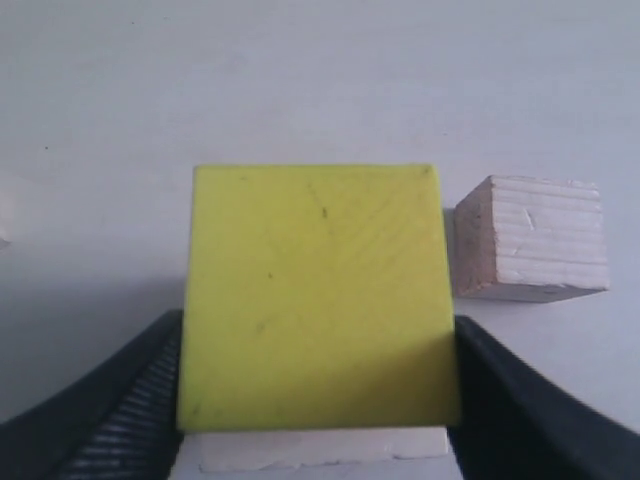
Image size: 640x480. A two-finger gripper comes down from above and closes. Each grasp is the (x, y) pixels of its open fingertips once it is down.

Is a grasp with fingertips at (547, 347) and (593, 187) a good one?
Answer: Yes

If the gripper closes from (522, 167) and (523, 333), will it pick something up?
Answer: Yes

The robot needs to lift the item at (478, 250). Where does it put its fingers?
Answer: [[514, 170], [516, 329]]

